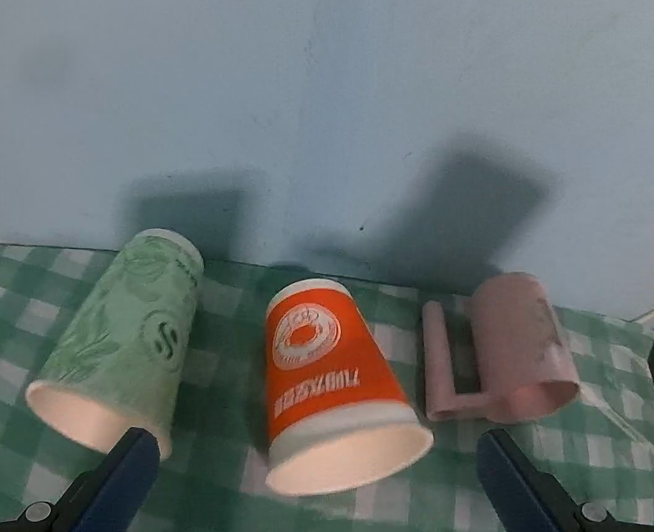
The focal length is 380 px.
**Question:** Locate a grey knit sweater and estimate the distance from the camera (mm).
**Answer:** I don't see the grey knit sweater anywhere in the frame.

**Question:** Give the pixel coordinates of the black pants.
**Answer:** This photo doesn't show any black pants.

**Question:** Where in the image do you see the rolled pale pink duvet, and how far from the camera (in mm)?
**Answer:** I can't answer that: there isn't a rolled pale pink duvet in the photo.

